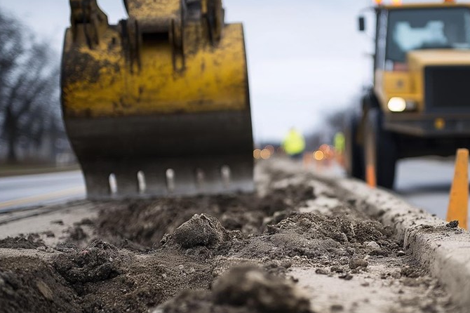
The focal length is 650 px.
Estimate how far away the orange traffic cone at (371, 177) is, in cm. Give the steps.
Endpoints: (370, 164), (371, 187)
Real size ≈ 36.0 cm
Size in pixels = √((371 − 370)² + (187 − 164)²) = 23 px
Depth = focal length × real size / size in pixels = 650 × 36.0 / 23 = 1017.4 cm
